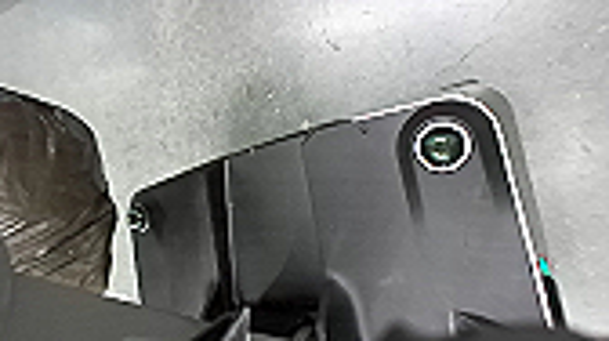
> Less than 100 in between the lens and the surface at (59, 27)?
yes
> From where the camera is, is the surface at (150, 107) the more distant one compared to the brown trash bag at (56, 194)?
yes
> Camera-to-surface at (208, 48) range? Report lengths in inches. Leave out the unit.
32.8
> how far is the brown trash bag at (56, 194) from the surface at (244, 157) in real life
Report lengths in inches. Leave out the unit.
10.4
